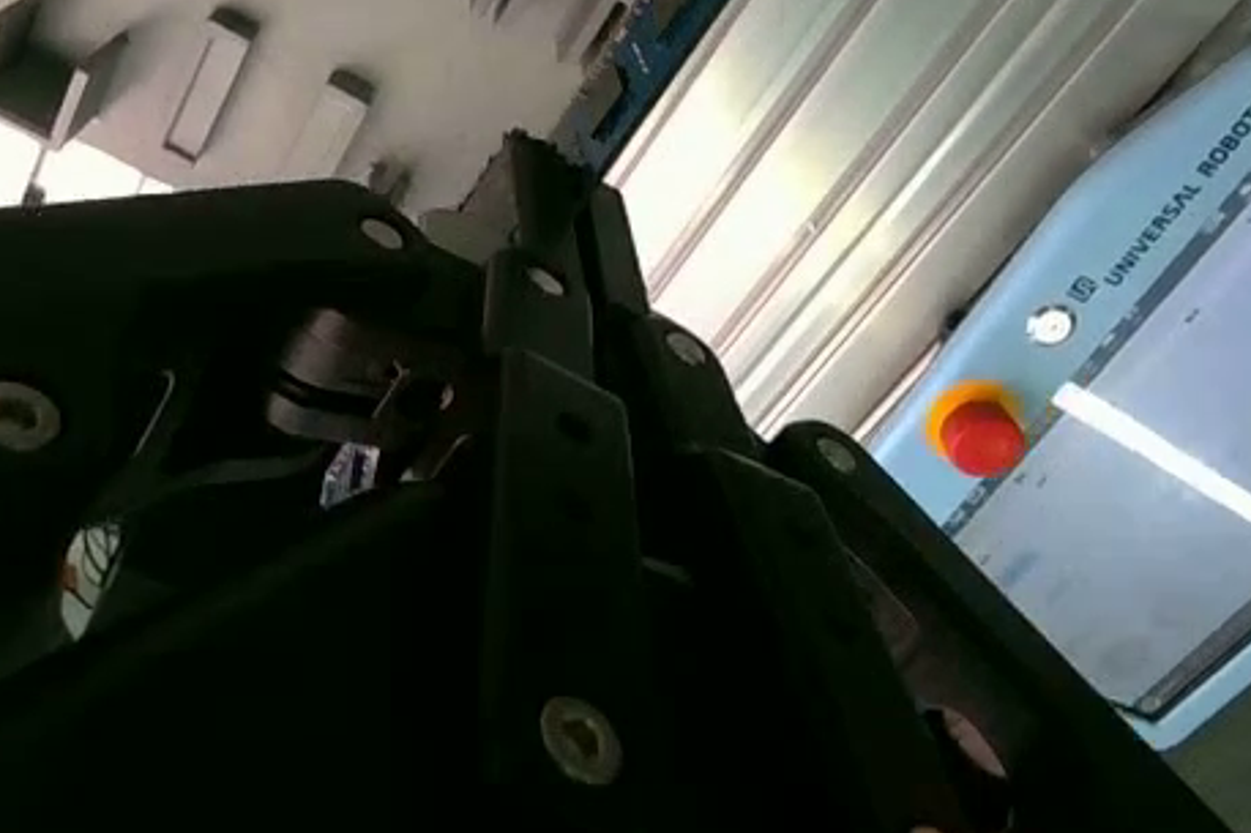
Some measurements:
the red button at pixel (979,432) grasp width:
3cm.
